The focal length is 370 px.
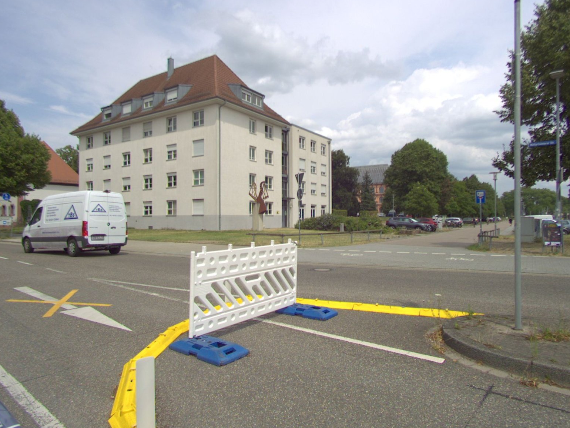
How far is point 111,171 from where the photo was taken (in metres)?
41.7

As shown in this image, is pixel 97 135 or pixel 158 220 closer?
pixel 158 220

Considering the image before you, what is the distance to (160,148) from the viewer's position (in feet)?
121

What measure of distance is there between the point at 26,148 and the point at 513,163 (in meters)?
34.7

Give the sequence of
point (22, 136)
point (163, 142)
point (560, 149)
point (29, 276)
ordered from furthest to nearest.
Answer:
1. point (163, 142)
2. point (22, 136)
3. point (560, 149)
4. point (29, 276)

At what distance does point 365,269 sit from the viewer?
1073 centimetres

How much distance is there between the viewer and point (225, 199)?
33.8 meters

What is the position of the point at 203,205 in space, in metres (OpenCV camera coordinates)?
(-7.60, -0.72, 33.94)

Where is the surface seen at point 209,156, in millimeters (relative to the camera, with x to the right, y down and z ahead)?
(-6848, -5069, 33263)

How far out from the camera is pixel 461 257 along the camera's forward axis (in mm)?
13626

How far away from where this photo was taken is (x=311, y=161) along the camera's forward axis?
47.7m

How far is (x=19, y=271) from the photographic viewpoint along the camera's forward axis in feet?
33.9

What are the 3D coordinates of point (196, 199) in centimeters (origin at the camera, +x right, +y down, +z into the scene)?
(-826, -134, 3417)

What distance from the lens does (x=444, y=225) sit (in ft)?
162

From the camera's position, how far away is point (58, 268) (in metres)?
11.1

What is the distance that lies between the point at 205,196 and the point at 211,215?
72.8 inches

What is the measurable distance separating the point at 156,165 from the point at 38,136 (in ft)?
34.1

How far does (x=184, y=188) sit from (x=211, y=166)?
4.00 m

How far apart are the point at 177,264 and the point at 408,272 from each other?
714 centimetres

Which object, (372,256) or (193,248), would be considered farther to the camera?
(193,248)

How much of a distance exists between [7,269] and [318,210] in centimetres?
4043

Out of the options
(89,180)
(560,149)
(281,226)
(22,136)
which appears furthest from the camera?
(89,180)
